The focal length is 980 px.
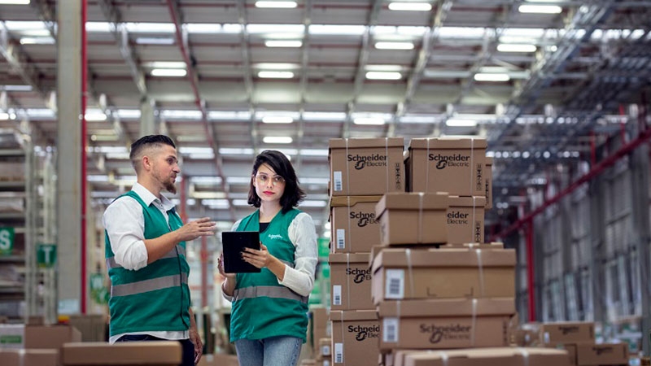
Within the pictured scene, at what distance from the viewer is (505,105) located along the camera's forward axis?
21.7 meters

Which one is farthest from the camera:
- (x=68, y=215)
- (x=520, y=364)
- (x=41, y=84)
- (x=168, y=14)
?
(x=41, y=84)

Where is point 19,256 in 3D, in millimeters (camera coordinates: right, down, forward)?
(-4347, 1048, 13891)

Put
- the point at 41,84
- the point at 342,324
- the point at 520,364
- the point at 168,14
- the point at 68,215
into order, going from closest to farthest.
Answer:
the point at 520,364 → the point at 342,324 → the point at 68,215 → the point at 168,14 → the point at 41,84

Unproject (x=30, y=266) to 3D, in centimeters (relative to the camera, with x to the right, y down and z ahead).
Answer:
(-420, 119, 1391)

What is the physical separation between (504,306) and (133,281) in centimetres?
179

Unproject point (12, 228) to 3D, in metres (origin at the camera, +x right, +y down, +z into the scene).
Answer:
(-4.28, 0.62, 13.37)

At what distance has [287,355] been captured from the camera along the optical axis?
15.9ft

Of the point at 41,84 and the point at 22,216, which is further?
the point at 41,84

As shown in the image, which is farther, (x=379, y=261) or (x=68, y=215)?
(x=68, y=215)

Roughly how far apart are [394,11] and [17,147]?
22.1ft

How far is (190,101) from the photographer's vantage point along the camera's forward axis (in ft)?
71.0

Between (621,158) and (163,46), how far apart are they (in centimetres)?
1134

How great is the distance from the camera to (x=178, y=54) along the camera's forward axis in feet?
62.9

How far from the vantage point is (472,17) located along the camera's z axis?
1717 cm

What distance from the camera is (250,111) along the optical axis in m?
22.6

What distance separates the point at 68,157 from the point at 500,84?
11.5 metres

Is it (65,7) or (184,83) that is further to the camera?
(184,83)

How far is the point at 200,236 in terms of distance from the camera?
461cm

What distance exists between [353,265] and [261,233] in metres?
1.27

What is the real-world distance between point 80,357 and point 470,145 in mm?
3370

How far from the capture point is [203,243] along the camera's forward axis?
118 feet

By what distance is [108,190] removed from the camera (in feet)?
108
